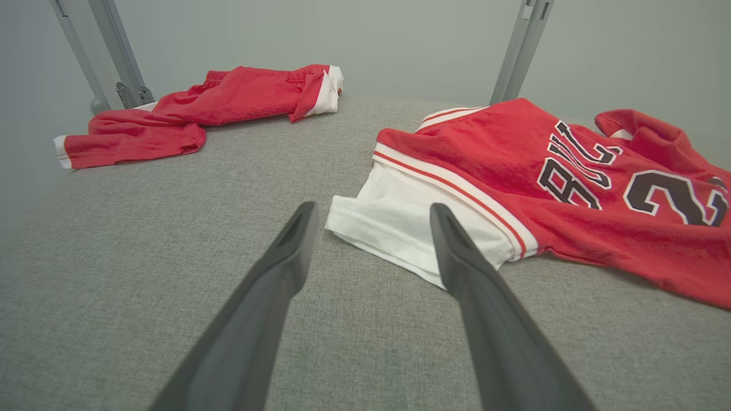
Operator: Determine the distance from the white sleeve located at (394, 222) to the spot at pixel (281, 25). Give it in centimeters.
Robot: about 65.8 centimeters
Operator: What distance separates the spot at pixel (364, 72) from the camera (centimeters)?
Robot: about 70.6 centimeters
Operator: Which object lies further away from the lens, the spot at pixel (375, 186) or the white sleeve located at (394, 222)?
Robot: the spot at pixel (375, 186)
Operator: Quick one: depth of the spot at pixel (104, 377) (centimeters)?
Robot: about 14.0 centimeters
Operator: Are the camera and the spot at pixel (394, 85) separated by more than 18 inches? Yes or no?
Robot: yes
